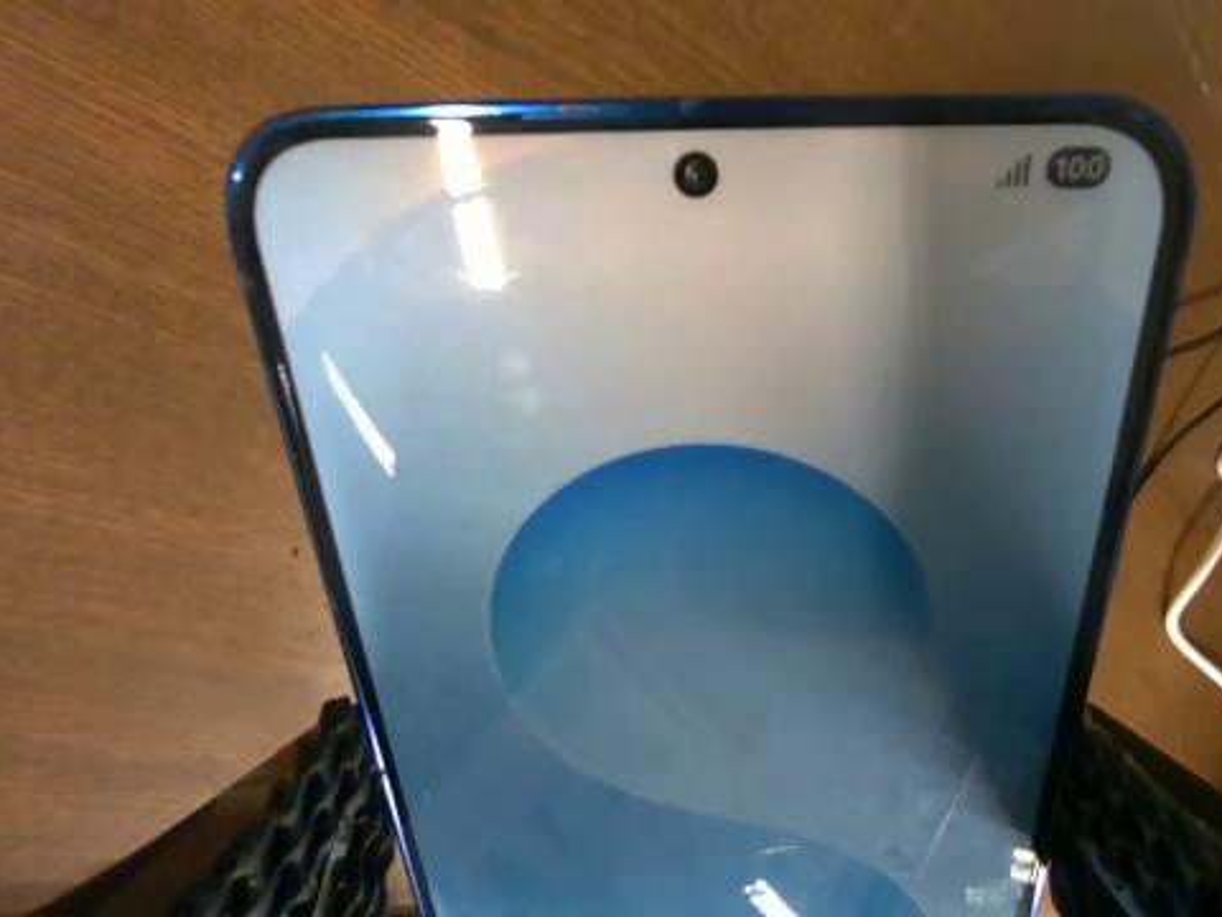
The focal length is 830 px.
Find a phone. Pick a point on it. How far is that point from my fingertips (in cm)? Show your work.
Where the fingertips would meet: at (718, 753), depth ≈ 9.5 cm
Phone: at (711, 355), depth ≈ 7.0 cm
Forward = object depth − fingertip depth = 7.0 − 9.5 = -2.5 cm
Right of the fingertips ≈ 0.0 cm
Down from the fingertips ≈ -4.3 cm
Total distance = √(forward² + right² + down²) = √((-2.5)² + 0.0² + (-4.3)²) = 5.0 cm
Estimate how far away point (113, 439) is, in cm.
22.3
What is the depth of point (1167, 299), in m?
0.07
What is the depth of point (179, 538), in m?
0.24
